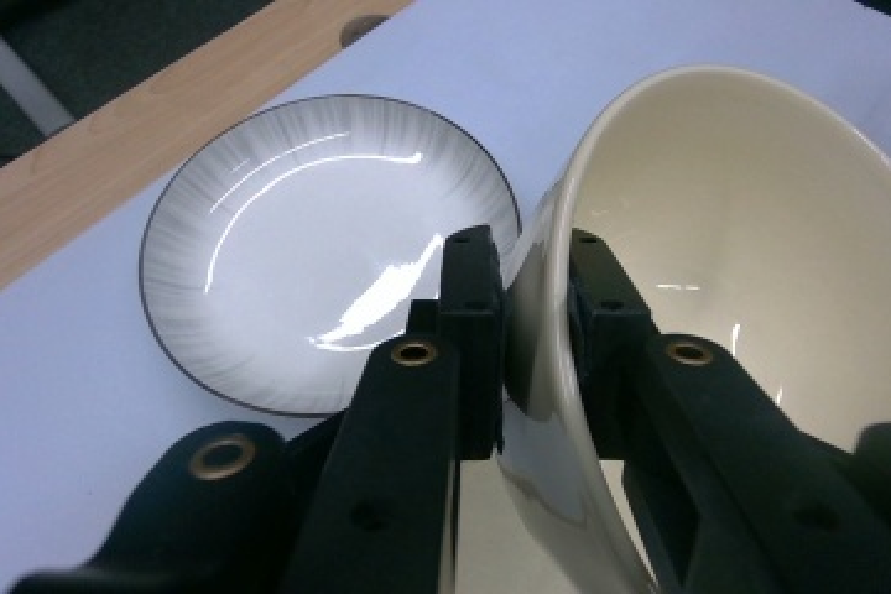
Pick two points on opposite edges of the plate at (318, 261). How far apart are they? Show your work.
Physical size ≈ 18.0 cm
Opposite edges: (178, 364), (445, 117)
Size in the image = √((445 - 178)² + (364 - 117)²) = 364 px
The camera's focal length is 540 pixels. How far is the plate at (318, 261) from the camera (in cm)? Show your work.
Distance from the camera = focal length × physical size / size in the image = 540 × 18.0 / 364 = 26.7 cm
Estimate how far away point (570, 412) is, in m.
0.075
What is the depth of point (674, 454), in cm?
6.1
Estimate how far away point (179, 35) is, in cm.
129.8
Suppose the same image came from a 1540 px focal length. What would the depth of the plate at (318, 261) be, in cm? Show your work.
Distance from the camera = focal length × physical size / size in the image = 1540 × 18.0 / 364 = 76.2 cm
